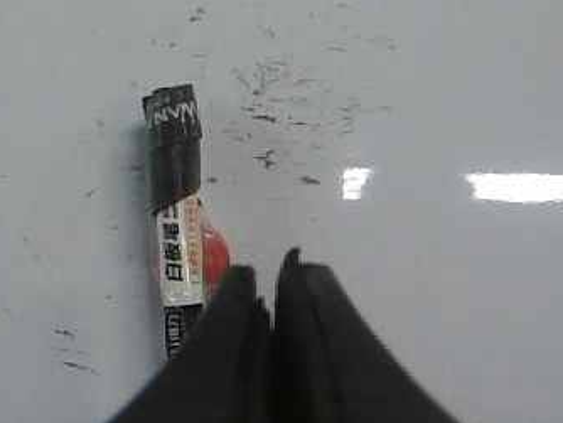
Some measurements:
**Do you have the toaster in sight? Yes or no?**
no

**Is a marker visible? Yes or no?**
yes

**Give me the range from the camera to the spot at pixel (346,36). In centimeters, please.**
33.0 centimeters

**Can you tell how far the spot at pixel (348,383) is from the camera in centimeters?**
9.1 centimeters

